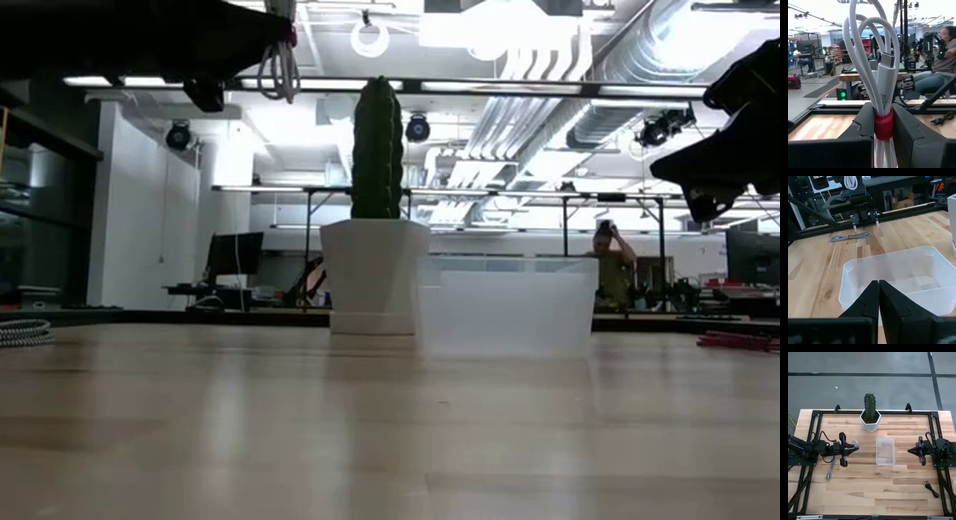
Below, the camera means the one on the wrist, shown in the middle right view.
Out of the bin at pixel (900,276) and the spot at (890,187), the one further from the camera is the spot at (890,187).
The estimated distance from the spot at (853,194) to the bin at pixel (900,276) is 445 mm.
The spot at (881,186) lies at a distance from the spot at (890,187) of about 63 mm.
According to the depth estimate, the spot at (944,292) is 225 mm from the camera.
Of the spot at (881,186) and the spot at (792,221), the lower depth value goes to the spot at (792,221).
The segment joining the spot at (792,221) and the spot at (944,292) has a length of 734 mm.
